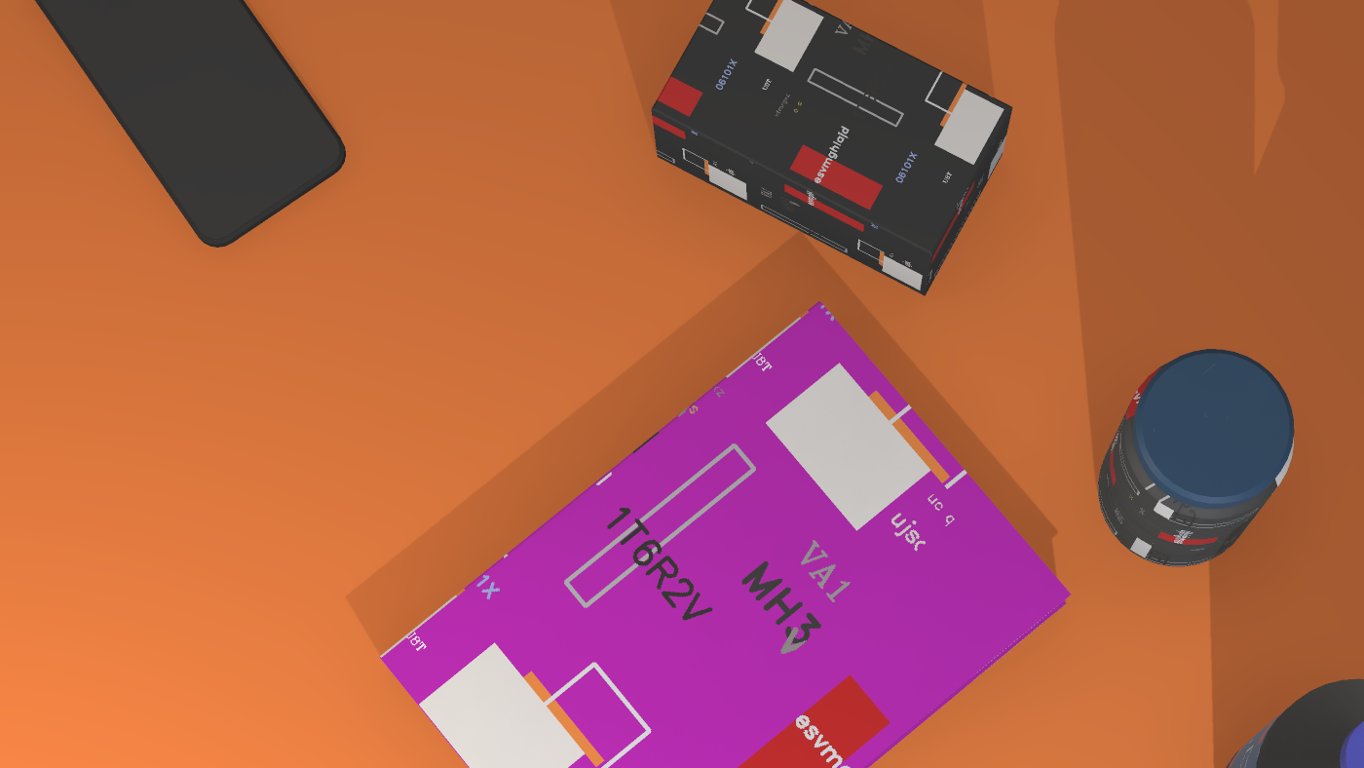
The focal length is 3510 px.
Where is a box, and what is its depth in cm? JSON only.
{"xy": [831, 133], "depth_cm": 138.1}
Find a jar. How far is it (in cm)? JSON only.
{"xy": [1195, 457], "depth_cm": 128.2}
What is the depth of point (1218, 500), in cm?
128.0
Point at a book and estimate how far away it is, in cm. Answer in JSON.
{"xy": [739, 588], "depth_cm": 139.1}
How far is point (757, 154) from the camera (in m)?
1.380
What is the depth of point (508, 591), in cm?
139.3
